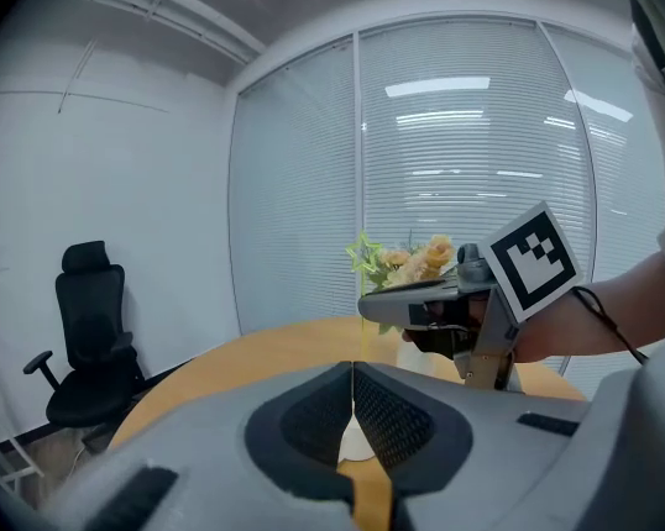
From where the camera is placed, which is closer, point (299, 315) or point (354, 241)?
point (354, 241)

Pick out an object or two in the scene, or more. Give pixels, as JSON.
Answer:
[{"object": "cup", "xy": [356, 442]}]

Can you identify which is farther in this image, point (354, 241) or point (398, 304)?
point (354, 241)

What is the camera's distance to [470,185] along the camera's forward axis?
2.018 feet

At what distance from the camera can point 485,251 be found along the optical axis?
111 millimetres

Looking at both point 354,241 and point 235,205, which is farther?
point 235,205

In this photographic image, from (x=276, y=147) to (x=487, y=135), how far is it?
3.812 ft

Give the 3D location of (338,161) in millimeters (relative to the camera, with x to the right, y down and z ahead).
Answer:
(21, -534, 883)

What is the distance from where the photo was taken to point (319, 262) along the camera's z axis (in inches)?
39.68

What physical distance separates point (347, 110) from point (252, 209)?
863mm

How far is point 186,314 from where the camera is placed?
1291 millimetres

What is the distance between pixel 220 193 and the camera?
1.385m

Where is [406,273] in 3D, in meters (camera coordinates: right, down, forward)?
(0.111, 0.012, 0.267)

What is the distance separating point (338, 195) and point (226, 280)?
3.878 feet

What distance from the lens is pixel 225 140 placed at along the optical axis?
1330 mm

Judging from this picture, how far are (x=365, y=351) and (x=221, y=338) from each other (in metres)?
1.513

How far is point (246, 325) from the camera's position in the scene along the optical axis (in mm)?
1466

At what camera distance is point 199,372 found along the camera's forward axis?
38.1 centimetres
